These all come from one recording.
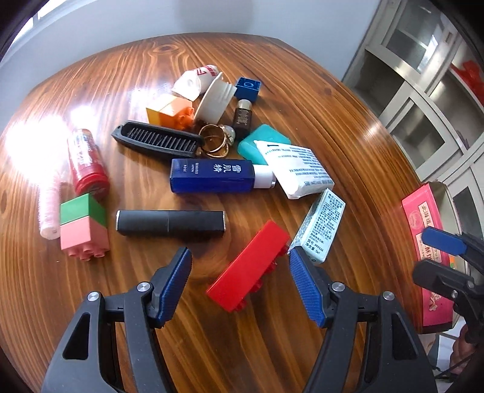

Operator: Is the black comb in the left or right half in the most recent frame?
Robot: left
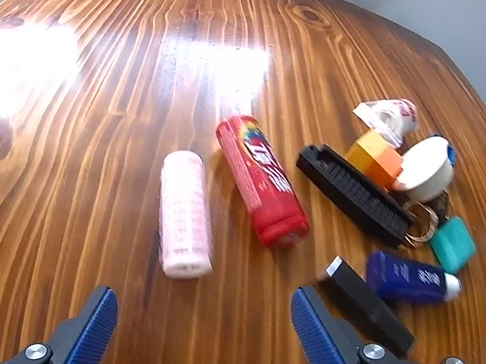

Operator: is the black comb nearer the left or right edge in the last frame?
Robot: right
